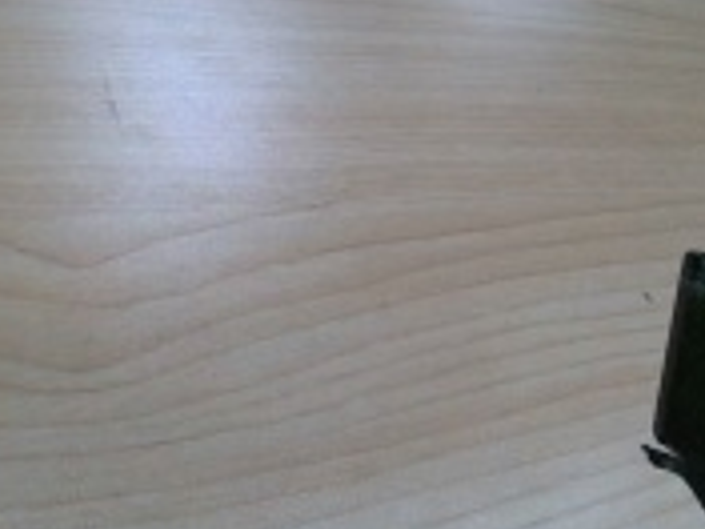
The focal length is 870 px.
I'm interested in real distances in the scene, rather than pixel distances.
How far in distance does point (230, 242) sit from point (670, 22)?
0.654ft

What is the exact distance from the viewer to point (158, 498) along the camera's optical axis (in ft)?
0.43

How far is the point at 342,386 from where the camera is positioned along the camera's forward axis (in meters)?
0.16

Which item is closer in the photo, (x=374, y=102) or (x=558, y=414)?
(x=558, y=414)

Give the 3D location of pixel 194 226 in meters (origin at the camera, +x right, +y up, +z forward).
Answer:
(-0.033, 0.008, 0.176)

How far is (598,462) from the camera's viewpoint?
16.1 centimetres

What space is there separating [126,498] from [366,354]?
5.4 centimetres

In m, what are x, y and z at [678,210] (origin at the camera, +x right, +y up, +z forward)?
(0.079, 0.013, 0.226)

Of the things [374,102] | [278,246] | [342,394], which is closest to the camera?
[342,394]

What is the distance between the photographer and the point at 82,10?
0.727ft

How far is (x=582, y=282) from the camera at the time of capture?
196 millimetres

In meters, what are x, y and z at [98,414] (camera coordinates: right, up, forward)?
(-0.042, -0.025, 0.138)

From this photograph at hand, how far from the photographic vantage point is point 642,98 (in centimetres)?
26.4

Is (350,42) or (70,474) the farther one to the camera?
(350,42)

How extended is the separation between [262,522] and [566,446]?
60 mm

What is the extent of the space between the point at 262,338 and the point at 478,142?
0.09 m

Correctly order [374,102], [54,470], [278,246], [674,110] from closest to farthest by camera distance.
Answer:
[54,470]
[278,246]
[374,102]
[674,110]

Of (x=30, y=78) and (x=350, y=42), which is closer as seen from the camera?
(x=30, y=78)

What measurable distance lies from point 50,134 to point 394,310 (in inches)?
3.28

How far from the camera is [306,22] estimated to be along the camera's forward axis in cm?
24.7

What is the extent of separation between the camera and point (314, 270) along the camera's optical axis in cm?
17.6

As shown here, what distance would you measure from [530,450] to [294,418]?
43 mm

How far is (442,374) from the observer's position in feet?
0.54
